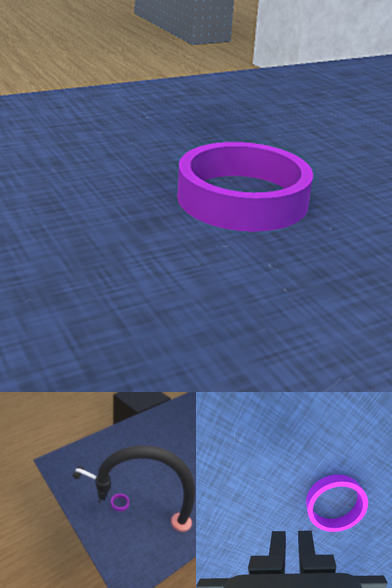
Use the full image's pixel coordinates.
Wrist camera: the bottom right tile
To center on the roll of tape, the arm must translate right.
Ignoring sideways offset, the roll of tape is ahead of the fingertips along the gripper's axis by 4.9 inches.
